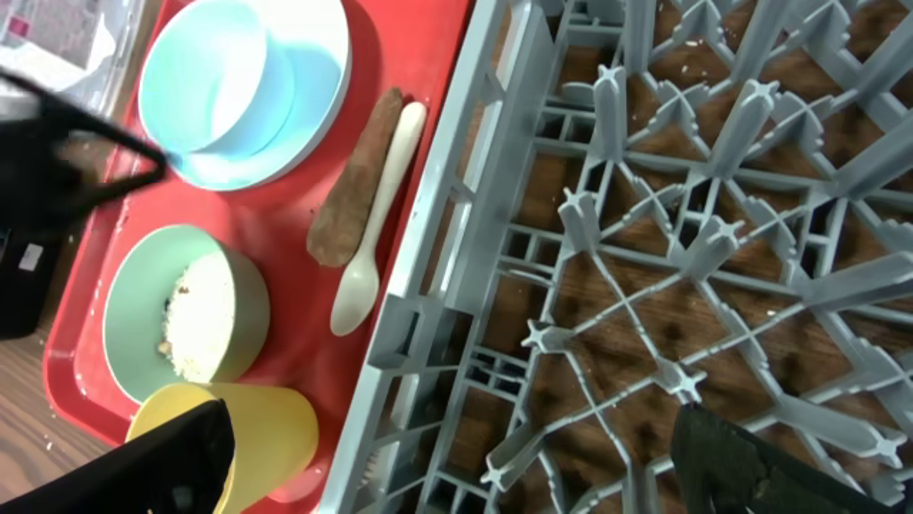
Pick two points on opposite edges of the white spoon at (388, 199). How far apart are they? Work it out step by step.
Actual size ≈ 15.5 cm
Opposite edges: (344, 335), (420, 104)
Size in the image = √((420 − 344)² + (335 − 104)²) = 243 px
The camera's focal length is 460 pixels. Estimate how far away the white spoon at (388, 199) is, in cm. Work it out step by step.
Depth = focal length × actual size / size in the image = 460 × 15.5 / 243 = 29.3 cm
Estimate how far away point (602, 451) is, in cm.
23.5
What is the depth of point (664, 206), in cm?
23.9
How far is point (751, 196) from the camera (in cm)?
22.8
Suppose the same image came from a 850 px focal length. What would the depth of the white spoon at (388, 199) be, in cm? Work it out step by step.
Depth = focal length × actual size / size in the image = 850 × 15.5 / 243 = 54.2 cm
